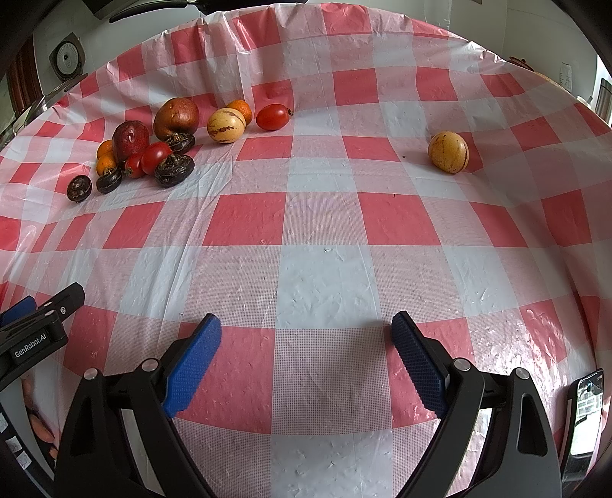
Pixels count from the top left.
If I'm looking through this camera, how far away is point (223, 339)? 11.0 cm
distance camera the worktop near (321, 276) 13.2 cm
